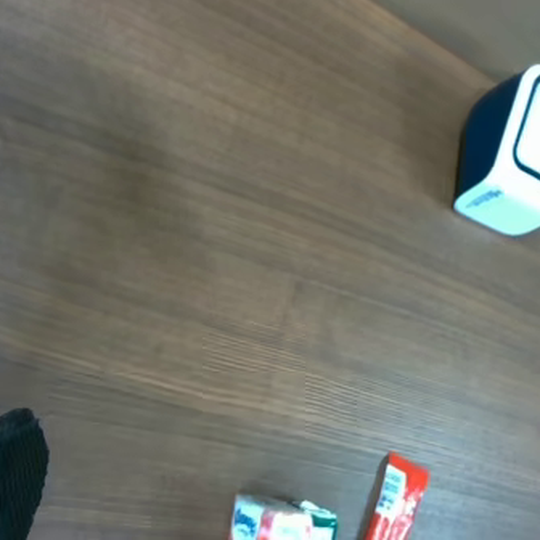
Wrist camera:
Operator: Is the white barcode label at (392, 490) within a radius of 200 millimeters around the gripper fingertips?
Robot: no
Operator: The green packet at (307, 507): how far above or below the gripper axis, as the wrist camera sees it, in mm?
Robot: 203 down
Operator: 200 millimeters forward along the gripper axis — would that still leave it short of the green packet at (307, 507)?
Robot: no
